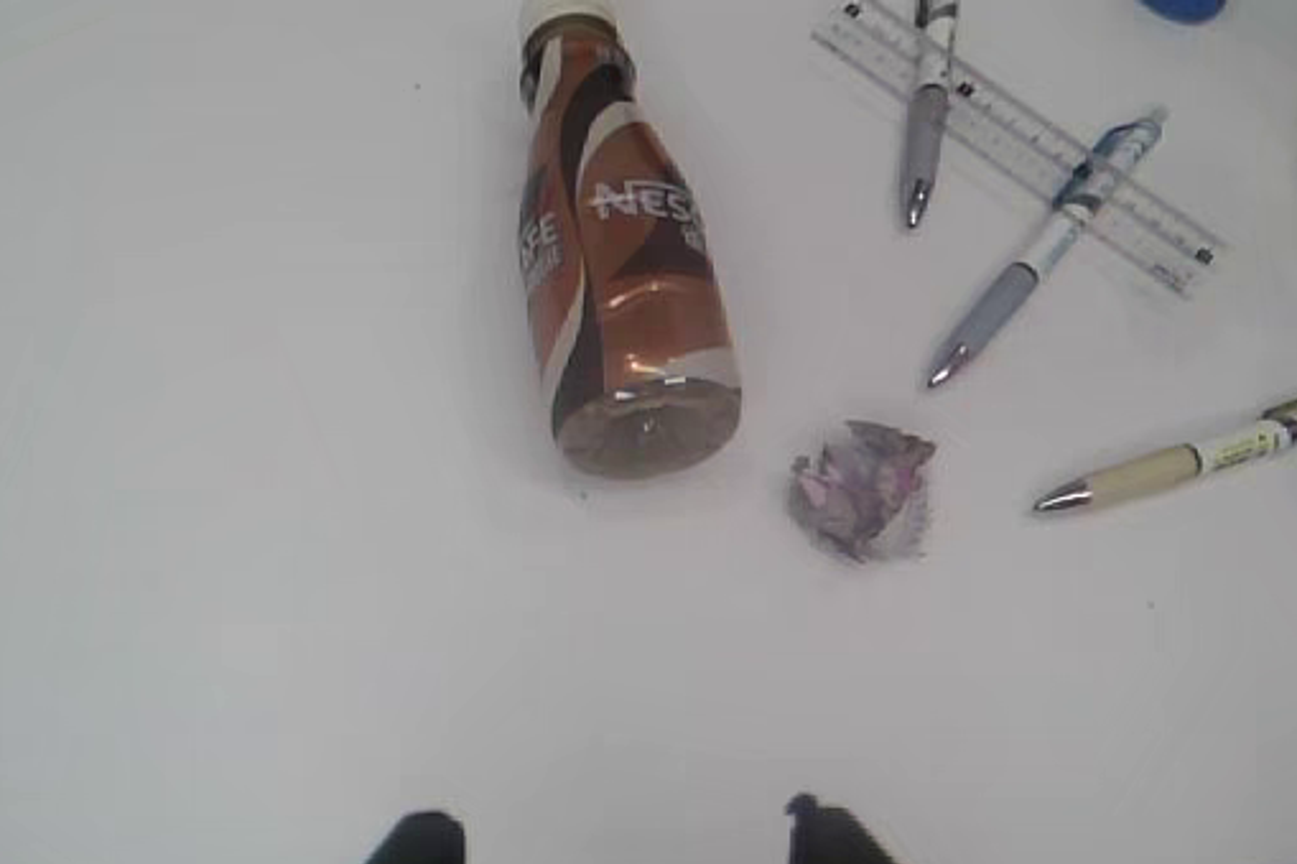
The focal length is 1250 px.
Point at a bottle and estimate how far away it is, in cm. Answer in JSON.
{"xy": [630, 330], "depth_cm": 34.4}
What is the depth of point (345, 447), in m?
0.387
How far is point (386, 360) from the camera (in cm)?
39.9
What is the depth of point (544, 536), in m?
0.383
